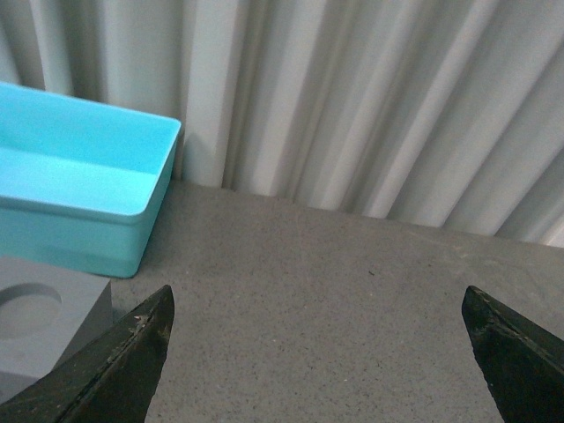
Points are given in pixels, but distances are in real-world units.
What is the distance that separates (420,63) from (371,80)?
0.296 ft

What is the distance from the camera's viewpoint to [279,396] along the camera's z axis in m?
0.333

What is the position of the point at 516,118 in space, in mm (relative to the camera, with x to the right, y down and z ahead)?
(384, -160, 570)

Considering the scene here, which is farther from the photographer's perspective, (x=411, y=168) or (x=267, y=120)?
(x=411, y=168)

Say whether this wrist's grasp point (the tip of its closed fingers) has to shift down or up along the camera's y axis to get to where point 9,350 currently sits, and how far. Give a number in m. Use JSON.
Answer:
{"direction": "down", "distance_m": 0.068}

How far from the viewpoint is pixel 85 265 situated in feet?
1.235

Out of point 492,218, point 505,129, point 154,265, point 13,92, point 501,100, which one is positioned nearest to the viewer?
point 154,265

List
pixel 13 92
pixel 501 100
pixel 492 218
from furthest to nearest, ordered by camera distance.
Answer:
pixel 492 218 → pixel 501 100 → pixel 13 92

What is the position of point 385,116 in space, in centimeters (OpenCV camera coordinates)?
(17.0, -16.4, 57.8)

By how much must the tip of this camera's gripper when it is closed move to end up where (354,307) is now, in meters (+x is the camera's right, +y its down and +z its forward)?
(0.085, 0.096, 0.351)

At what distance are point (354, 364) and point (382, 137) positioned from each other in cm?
38.0

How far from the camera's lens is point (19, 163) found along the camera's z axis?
50.5 centimetres

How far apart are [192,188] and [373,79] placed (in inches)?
12.76

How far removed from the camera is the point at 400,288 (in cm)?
50.6

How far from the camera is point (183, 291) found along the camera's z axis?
40.2 cm

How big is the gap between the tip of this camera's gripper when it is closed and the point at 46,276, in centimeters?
27.8

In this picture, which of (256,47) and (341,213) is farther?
(341,213)

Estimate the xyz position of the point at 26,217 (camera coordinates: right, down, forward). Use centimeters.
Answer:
(-24.3, 0.1, 33.0)

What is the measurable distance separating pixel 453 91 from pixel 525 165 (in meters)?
0.196

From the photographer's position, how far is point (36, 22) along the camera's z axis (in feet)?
1.432

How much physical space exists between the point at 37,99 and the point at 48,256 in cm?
26.0

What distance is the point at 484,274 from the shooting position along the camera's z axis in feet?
1.939

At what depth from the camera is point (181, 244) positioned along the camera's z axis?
18.18 inches

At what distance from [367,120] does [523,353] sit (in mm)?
508

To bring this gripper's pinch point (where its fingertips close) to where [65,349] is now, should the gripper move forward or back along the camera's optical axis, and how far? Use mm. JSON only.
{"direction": "forward", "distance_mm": 140}

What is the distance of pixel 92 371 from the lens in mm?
66

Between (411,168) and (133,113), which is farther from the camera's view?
(411,168)
